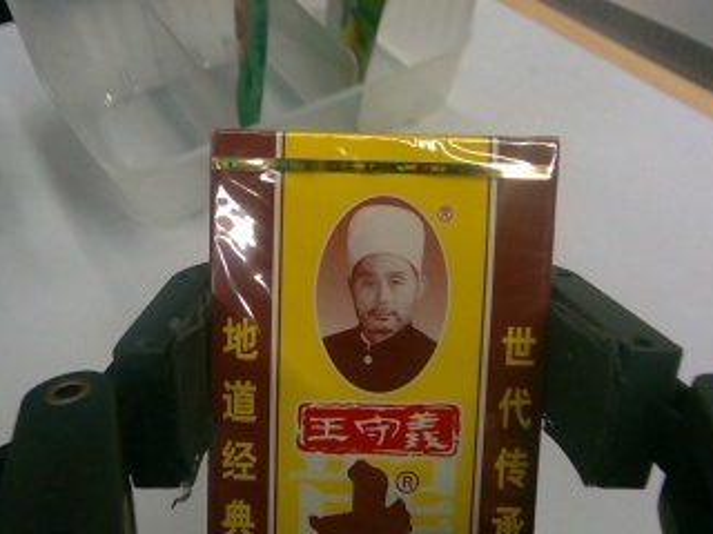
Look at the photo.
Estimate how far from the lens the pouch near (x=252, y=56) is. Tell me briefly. Maybe 0.220 metres.
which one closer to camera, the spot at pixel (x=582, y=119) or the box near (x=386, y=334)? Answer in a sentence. The box near (x=386, y=334) is closer.
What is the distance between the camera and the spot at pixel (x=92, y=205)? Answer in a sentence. I'd estimate 0.268 metres.
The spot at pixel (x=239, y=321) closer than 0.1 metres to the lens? yes
